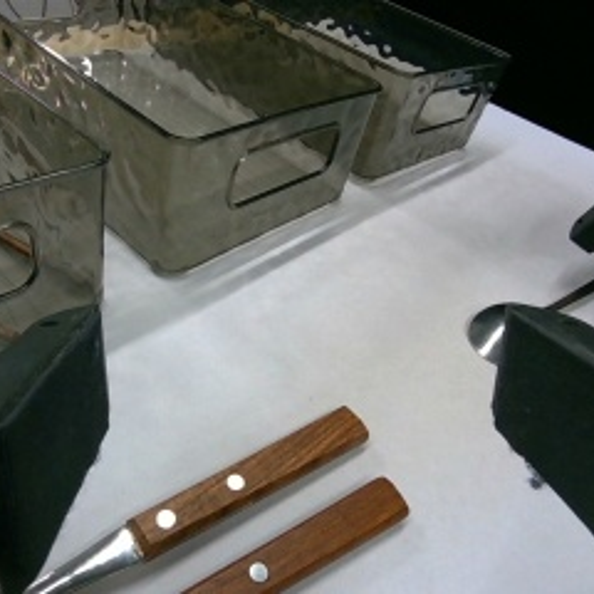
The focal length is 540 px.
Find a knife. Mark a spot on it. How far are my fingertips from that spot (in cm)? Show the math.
Where the fingertips would meet: pixel (308, 327), depth: about 11.2 cm
Knife: pixel (251, 478), depth: about 18.4 cm
Forward = object depth - fingertip depth = 18.4 - 11.2 = 7.2 cm
Right of the fingertips: about -1.3 cm
Down from the fingertips: about 5.6 cm
Straight-line distance = sqrt(forward^2 + right^2 + down^2) = sqrt(7.2^2 + (-1.3)^2 + 5.6^2) = 9.2 cm
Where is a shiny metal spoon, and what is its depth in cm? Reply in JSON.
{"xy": [488, 322], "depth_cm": 28.7}
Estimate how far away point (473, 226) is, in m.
0.362
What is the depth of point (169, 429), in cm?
20.5
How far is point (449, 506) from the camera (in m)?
0.203
